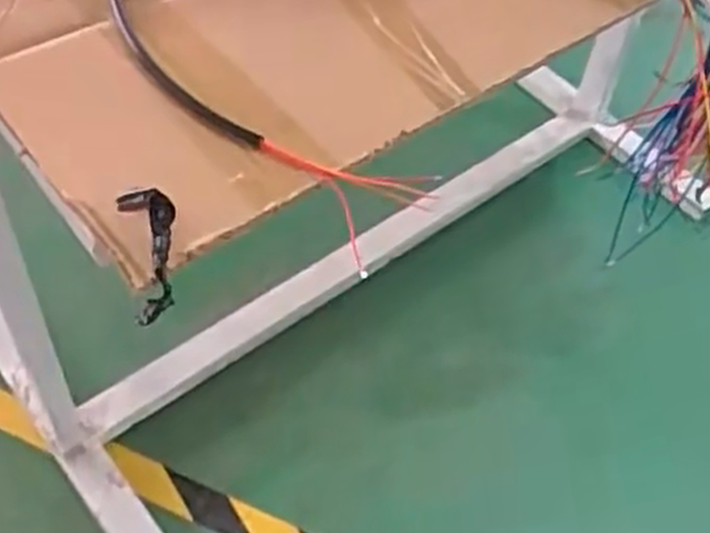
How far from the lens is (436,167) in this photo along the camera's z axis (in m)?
1.303

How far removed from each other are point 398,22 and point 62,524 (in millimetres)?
692

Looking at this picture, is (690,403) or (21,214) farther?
(690,403)

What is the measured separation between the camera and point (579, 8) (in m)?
0.618

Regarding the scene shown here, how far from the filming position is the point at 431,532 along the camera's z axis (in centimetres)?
103.1

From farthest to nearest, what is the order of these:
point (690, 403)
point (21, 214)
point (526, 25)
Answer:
point (690, 403), point (21, 214), point (526, 25)

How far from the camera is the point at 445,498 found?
1053 mm

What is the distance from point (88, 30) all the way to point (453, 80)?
245 mm

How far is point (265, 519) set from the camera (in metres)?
1.028

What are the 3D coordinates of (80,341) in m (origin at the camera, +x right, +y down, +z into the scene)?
(-0.326, 0.088, 1.082)

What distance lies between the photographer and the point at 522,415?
1.108m

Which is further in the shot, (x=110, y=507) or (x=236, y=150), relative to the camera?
(x=110, y=507)

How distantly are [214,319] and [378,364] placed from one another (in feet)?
0.698

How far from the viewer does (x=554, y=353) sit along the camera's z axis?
3.768ft

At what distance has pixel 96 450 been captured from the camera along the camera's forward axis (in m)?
1.030

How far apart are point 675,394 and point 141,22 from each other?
2.685 feet

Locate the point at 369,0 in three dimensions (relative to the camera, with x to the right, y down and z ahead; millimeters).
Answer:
(11, -194, 643)

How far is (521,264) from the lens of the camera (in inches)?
47.70

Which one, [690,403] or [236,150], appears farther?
[690,403]

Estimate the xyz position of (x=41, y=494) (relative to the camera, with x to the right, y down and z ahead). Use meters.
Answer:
(-0.348, 0.251, 1.026)

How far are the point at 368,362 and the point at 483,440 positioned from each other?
167 mm

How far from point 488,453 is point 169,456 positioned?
0.370 metres

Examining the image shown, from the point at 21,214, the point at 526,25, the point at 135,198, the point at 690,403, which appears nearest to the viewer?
the point at 135,198
